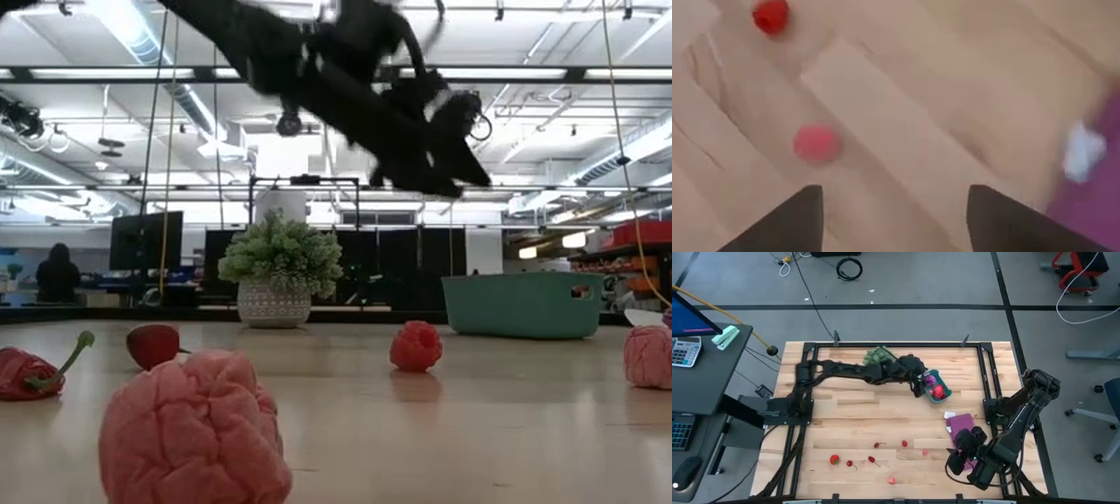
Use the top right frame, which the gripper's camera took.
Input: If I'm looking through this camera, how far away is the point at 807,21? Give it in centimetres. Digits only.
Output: 29.5
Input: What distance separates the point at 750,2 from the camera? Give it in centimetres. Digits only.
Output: 30.3
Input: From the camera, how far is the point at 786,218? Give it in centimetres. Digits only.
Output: 8.2
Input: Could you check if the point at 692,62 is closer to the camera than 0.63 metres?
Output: yes
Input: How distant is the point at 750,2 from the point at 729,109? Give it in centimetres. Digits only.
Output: 8.2
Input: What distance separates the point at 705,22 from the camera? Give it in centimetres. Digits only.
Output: 30.2
